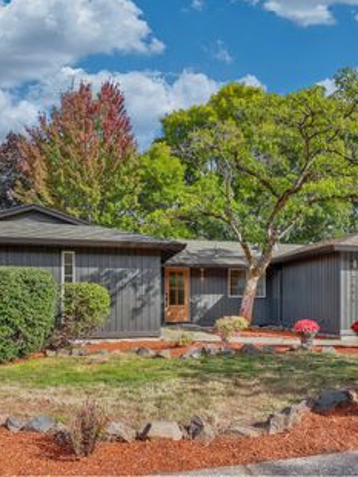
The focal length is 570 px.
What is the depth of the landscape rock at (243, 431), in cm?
520.3
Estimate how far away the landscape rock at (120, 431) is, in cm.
499.6
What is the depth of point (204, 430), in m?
5.059
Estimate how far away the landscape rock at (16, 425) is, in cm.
546.5
